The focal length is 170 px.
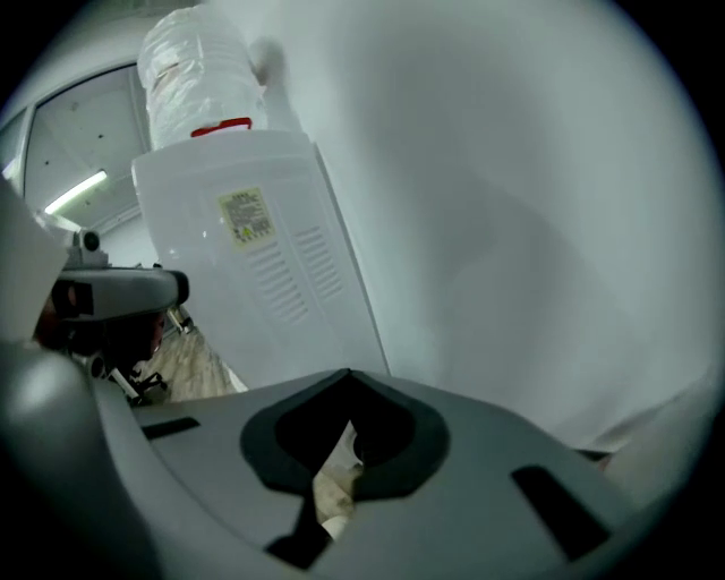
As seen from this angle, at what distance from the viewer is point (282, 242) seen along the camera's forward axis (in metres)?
0.235

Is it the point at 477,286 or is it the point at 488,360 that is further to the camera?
the point at 488,360

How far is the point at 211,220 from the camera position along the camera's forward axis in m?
0.162

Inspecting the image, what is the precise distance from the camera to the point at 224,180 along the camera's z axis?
163 mm

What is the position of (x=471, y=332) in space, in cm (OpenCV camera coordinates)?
(17.5, 6.8, 23.2)

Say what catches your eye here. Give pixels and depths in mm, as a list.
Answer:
- dispenser (261,259): 215 mm

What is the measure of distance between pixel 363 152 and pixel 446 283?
0.217 m

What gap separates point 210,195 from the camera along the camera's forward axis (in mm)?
154

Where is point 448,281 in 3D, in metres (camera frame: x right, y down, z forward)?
(0.124, -0.010, 0.221)

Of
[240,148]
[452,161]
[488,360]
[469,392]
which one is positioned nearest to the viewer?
[452,161]

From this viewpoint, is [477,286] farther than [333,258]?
No

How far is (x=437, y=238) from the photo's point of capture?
201mm

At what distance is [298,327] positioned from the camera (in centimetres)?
26.5

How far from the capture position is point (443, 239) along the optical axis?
197 millimetres

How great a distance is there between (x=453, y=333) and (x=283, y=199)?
340mm

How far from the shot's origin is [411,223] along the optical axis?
21.3cm

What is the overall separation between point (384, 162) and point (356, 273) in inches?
7.90

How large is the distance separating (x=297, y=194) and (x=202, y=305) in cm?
20.8
